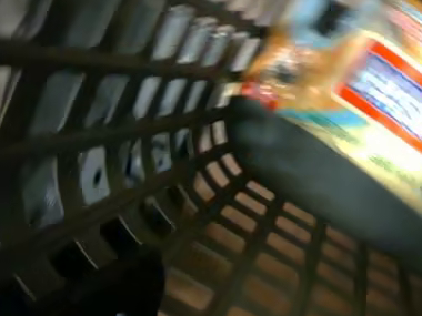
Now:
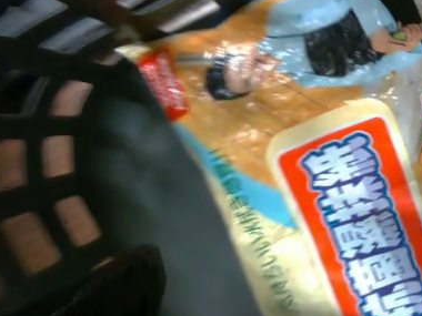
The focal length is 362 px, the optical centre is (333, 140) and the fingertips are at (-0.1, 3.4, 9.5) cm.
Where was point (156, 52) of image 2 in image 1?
[246, 82]
